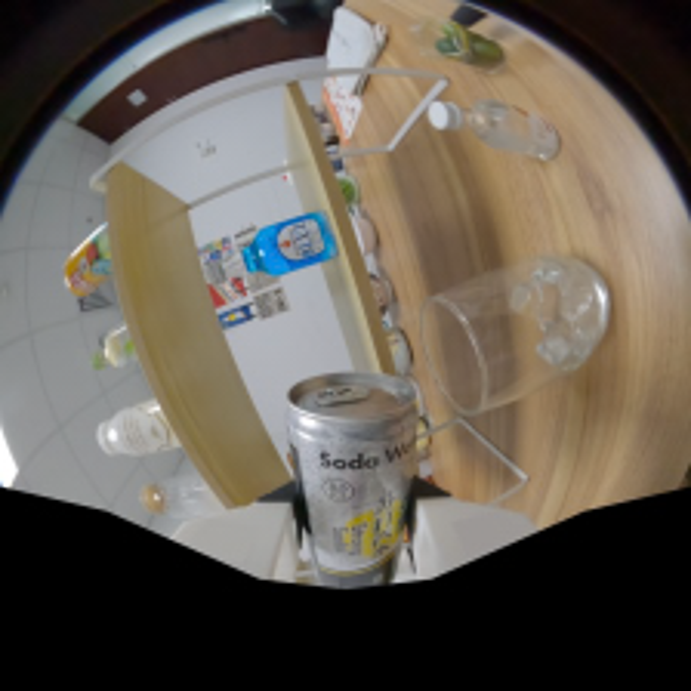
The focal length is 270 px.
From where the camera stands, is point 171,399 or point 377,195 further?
point 377,195

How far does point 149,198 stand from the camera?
18.9cm

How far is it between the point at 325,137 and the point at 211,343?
0.570m

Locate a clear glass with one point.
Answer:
[501, 340]

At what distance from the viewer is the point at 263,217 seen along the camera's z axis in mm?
1755

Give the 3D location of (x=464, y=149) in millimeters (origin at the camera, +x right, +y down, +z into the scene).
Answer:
(119, -198, 193)

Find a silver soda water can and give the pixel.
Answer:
(356,470)

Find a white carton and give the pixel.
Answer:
(353,41)

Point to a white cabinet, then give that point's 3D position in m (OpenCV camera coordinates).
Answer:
(306,319), at (-0.288, -0.209, 1.986)

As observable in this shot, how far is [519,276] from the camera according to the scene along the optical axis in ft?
0.349

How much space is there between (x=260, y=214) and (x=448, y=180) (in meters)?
1.849

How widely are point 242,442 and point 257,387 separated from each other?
1.869 metres

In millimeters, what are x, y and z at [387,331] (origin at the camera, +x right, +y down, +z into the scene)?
(98, -37, 631)

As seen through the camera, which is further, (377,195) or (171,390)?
(377,195)

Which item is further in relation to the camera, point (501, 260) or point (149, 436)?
point (501, 260)

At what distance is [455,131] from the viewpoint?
0.616ft

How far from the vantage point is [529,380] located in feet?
0.339

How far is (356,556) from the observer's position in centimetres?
8.6

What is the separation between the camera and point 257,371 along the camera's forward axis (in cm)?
202.0

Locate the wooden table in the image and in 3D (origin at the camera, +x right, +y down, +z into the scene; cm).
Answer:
(464, 217), at (13.3, -14.6, 25.5)

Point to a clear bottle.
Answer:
[501, 128]

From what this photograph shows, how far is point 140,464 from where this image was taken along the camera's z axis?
1395 mm

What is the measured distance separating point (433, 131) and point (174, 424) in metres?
0.389
